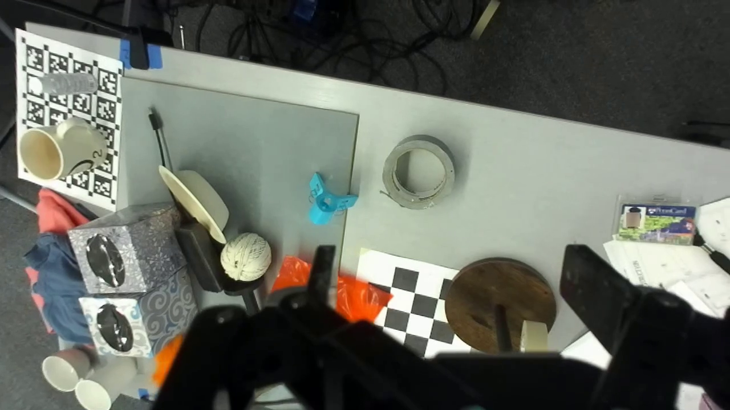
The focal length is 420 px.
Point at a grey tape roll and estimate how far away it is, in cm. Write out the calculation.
Location: (412, 200)
Edge pixels: (418, 135), (418, 209)
Size in pixels = 209 - 135 = 74 px
Actual size ≈ 10.8 cm
Depth = focal length * actual size / size in pixels = 420 * 10.8 / 74 = 61.3 cm
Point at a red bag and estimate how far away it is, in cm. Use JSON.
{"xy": [363, 299], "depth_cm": 72.0}
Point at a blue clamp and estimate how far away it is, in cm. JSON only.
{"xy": [331, 203], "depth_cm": 63.2}
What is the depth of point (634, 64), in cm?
124.5
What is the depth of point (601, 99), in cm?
128.8
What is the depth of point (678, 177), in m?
0.56
